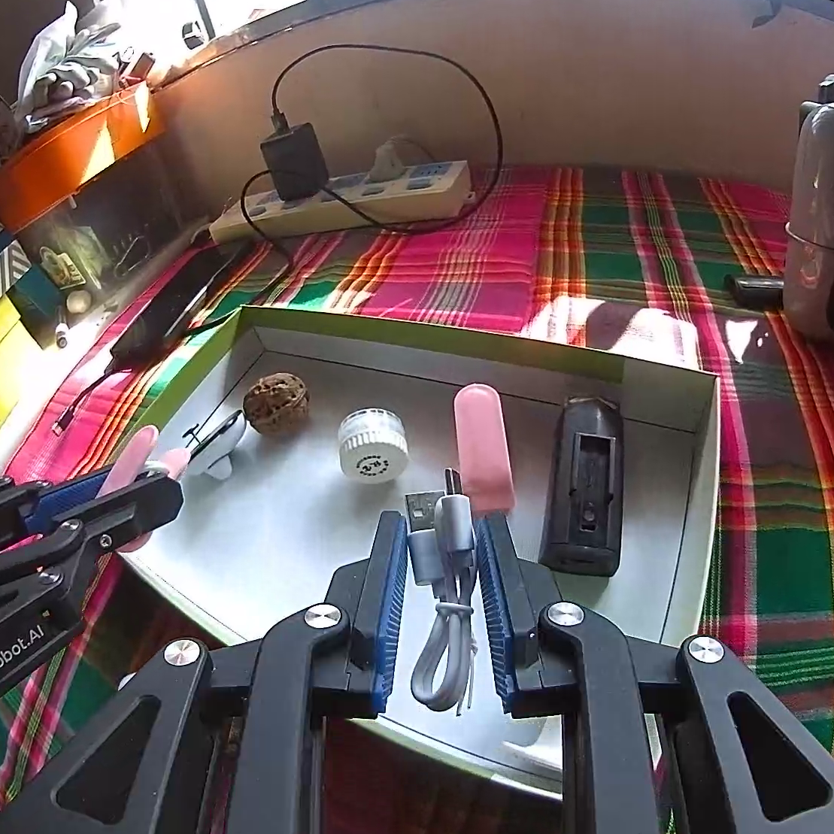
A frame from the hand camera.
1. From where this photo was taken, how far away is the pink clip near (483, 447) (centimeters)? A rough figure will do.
Estimated at 16 centimeters.
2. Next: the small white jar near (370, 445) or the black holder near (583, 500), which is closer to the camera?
I'd say the black holder.
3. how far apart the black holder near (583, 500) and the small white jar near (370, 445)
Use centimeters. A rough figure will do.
They're about 8 centimeters apart.
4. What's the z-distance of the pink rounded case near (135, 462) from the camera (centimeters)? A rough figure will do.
Approximately 14 centimeters.
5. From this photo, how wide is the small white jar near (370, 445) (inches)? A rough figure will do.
Roughly 1 inch.
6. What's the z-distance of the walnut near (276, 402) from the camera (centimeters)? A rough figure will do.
I'd estimate 20 centimeters.
